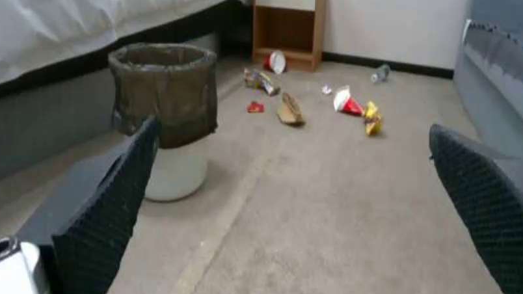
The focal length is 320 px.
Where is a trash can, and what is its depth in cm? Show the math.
Pixel: (166, 82)
Edge pixels: (113, 123), (216, 120)
Size in the image = √((216 − 113)² + (123 − 120)²) = 103 px
True size ≈ 23.3 cm
Depth = focal length × true size / size in the image = 320 × 23.3 / 103 = 72.4 cm
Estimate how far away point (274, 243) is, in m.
0.682
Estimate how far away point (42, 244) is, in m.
0.069
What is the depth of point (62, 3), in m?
0.777
